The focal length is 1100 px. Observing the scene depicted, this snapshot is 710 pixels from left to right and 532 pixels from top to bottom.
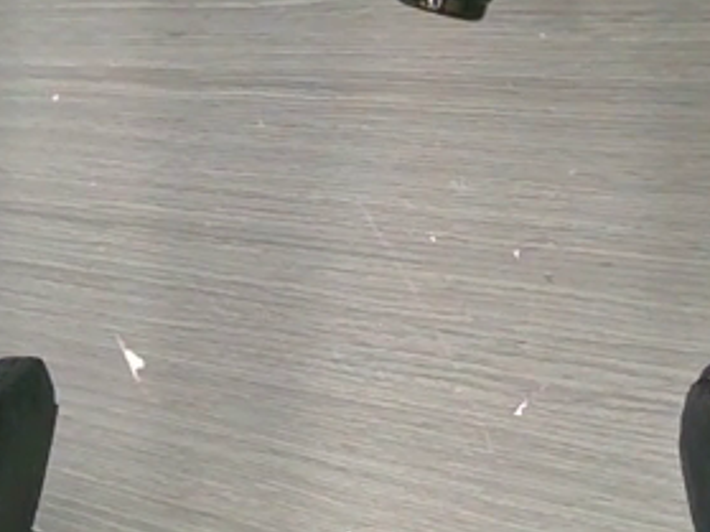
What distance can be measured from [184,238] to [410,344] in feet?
0.39

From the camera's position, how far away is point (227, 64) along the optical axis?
46.1 cm

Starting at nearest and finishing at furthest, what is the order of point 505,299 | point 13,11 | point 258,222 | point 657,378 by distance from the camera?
1. point 657,378
2. point 505,299
3. point 258,222
4. point 13,11

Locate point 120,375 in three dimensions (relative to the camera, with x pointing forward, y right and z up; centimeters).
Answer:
(51.4, -10.8, -5.1)

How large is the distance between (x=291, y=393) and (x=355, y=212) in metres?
0.08

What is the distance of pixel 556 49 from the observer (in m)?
0.39

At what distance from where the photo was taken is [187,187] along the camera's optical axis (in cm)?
48.0

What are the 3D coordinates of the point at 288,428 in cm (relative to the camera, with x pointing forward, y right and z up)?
(46.6, -2.8, -6.9)

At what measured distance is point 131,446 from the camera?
1.690ft

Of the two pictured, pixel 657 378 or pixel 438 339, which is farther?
pixel 438 339

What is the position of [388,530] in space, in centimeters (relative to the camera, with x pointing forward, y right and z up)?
(44.6, 1.4, -10.7)

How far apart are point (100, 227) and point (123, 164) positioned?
0.03m

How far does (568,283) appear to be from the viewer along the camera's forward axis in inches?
15.49

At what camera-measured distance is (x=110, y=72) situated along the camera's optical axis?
1.625ft

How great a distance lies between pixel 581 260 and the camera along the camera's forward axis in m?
0.39

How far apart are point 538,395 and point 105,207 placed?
22.1 cm

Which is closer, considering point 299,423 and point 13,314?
point 299,423

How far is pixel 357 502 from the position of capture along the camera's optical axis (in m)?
0.45

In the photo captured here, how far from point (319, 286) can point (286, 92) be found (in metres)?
0.08

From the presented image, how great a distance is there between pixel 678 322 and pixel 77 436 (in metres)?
0.30

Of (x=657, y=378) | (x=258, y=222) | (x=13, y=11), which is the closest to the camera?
(x=657, y=378)

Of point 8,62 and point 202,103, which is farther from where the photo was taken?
point 8,62

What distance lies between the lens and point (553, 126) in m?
0.39
